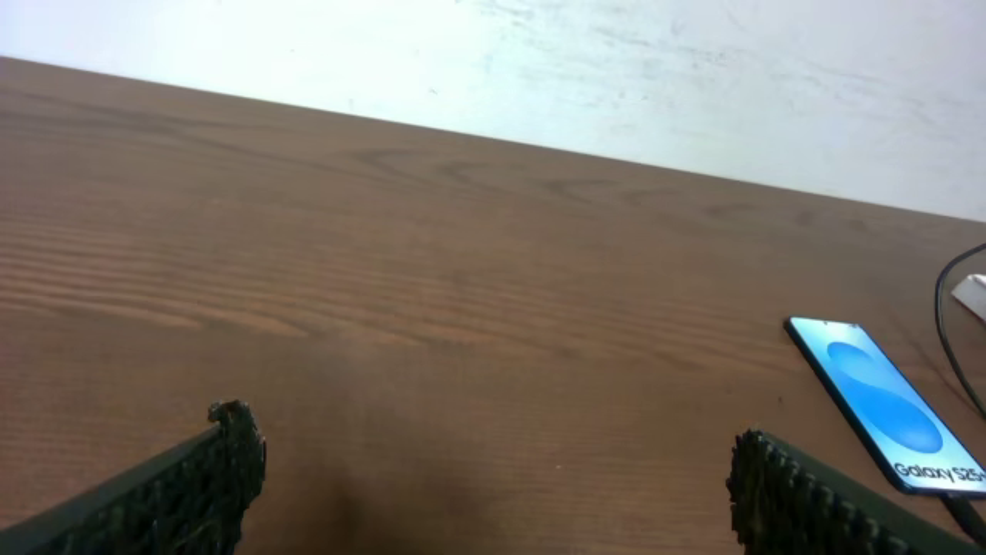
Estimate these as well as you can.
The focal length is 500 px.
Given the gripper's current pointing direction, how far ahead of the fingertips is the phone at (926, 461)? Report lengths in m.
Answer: 0.171
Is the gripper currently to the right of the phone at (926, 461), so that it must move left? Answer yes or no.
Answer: no
